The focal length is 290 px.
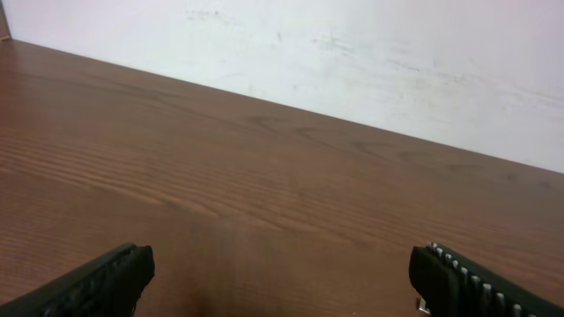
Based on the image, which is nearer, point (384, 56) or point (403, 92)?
point (384, 56)

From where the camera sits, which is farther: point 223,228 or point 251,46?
point 251,46

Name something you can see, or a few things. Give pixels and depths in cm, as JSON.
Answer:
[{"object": "white wall", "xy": [353, 53], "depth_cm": 56.1}]

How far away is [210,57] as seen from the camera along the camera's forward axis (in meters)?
0.583

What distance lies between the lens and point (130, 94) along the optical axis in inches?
20.04

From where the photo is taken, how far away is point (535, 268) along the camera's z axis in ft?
1.240

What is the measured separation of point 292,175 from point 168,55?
0.382 m

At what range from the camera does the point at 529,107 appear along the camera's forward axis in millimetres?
599

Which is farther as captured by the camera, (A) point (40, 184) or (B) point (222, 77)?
(B) point (222, 77)

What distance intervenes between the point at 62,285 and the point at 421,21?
2.028 ft

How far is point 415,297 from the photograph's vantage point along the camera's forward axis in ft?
0.976

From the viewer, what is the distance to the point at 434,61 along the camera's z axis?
559 millimetres

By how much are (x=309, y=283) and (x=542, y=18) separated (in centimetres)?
61.9

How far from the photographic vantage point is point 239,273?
27.3 cm

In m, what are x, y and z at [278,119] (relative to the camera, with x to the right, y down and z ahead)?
(-0.011, -0.077, 0.562)

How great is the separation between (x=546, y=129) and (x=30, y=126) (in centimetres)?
94.7

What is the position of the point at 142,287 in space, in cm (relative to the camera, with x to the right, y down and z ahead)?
(-4.4, 4.0, 8.8)

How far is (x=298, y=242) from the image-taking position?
12.61 inches
